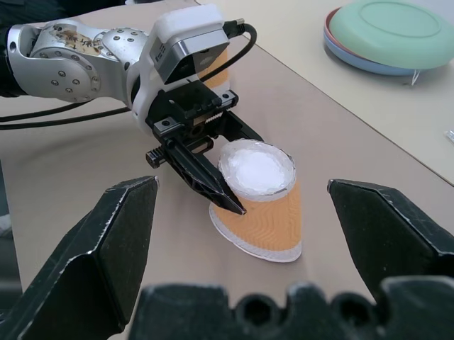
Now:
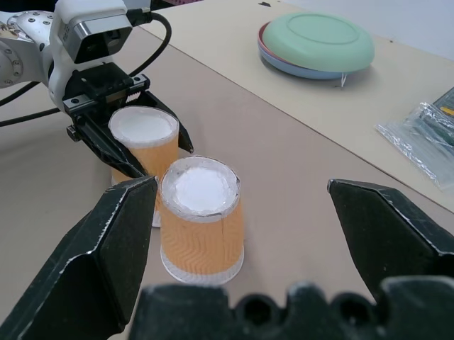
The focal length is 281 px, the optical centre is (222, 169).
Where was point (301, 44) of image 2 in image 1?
[373, 36]
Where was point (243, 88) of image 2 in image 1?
[304, 77]
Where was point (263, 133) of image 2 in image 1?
[320, 127]
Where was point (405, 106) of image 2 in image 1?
out of view
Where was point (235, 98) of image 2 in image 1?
[294, 87]
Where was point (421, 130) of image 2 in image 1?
out of view
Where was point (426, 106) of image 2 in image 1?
out of view
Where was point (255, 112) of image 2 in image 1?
[314, 104]
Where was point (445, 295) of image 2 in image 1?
on the gripper
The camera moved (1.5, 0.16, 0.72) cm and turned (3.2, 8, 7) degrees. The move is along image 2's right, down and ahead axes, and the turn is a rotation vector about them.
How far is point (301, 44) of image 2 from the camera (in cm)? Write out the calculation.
Match in image 1: (373, 36)
Lens distortion: small
Without the rotation = (373, 36) rotated by (-3.2, -8, -7) degrees = (308, 48)
Disparity in x = 308 − 301 = 7 px, too small to triangulate
Depth by eye ≈ 44.4 cm
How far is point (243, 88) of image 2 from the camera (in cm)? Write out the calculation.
Match in image 1: (304, 77)
Lens distortion: small
Without the rotation = (304, 77) rotated by (-3.2, -8, -7) degrees = (252, 90)
Disparity in x = 252 − 243 = 9 px, too small to triangulate
Depth by eye ≈ 44.5 cm
